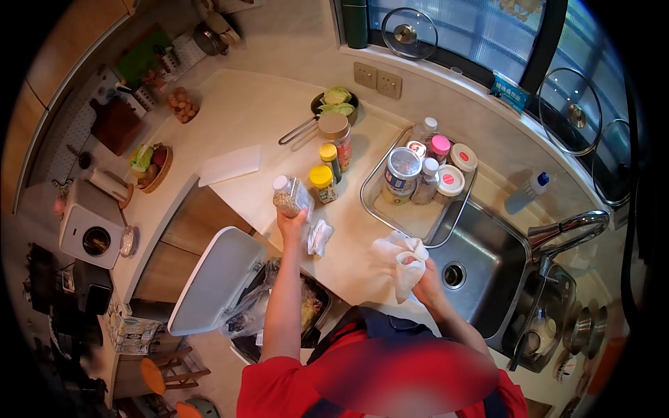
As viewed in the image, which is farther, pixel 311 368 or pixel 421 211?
pixel 421 211

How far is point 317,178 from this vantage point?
0.543m

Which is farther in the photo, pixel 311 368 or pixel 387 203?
pixel 387 203

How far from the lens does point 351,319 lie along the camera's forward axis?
45.5 centimetres

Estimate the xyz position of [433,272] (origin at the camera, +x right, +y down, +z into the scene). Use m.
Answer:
(0.199, 0.118, 0.354)

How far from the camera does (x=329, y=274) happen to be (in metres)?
0.559

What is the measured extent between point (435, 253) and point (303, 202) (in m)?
0.538

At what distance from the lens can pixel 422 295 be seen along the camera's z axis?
1.226 feet

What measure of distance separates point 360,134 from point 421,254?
503 millimetres

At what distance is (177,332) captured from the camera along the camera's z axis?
40.6cm

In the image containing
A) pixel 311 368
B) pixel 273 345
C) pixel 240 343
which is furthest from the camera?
pixel 240 343

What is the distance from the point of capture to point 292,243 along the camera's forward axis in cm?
51.0

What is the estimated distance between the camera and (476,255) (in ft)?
2.294

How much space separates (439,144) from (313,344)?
692mm

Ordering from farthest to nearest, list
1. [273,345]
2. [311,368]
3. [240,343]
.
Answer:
[240,343], [273,345], [311,368]

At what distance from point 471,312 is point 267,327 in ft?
2.360

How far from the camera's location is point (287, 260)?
491 mm

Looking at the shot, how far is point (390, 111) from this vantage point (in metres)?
0.685

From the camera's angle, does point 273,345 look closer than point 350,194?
Yes

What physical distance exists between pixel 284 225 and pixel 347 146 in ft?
0.923

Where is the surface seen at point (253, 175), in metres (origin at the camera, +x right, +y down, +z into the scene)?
(-0.260, -0.123, 0.717)

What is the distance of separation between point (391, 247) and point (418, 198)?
217 mm

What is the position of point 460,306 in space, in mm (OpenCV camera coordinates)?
(512, 370, 644)
